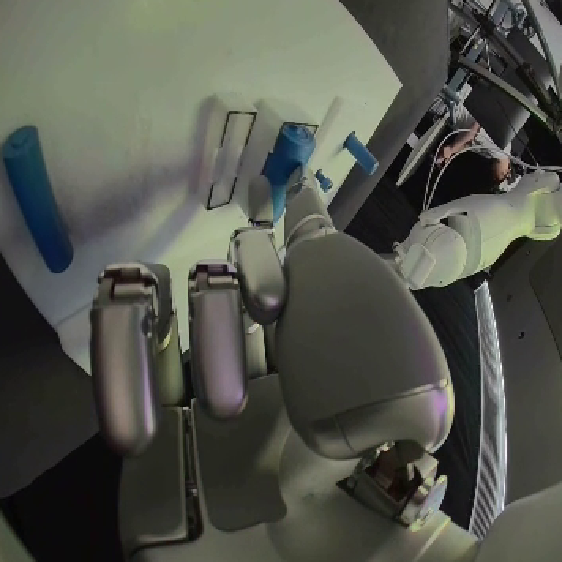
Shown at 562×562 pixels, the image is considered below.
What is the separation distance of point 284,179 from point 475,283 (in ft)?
11.525

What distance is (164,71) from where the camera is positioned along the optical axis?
6.0 centimetres

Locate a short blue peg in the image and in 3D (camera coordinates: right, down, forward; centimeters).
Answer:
(289,163), at (0.5, -5.6, 11.8)

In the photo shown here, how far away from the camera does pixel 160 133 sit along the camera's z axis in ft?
0.258

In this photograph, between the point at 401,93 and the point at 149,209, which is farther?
the point at 401,93

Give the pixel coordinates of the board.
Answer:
(116, 44)

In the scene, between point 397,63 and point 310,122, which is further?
point 397,63

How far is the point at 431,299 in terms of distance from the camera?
1.559 m

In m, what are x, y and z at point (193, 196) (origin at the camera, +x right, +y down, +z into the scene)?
(-0.056, -0.041, 0.123)

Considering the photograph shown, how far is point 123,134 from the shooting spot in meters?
0.067

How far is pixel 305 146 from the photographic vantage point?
4.51 inches

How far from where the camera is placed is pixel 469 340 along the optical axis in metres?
1.684

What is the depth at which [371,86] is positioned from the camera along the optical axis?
0.166 m

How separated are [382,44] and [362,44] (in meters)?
0.041

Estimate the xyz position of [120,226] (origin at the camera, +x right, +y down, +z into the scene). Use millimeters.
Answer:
(-87, -21, 96)

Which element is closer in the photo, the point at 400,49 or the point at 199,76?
the point at 199,76

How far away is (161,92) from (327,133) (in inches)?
5.82

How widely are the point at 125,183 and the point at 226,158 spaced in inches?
2.11

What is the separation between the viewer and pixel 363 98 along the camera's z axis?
17.3cm
